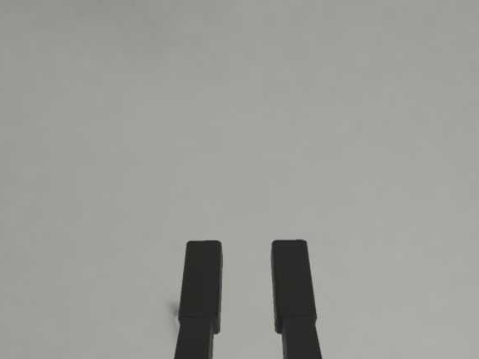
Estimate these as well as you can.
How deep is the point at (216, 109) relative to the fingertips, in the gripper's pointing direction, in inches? 3 inches
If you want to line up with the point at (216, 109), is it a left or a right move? left
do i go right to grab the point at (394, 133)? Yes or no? yes
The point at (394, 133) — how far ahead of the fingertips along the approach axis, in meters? 0.06 meters
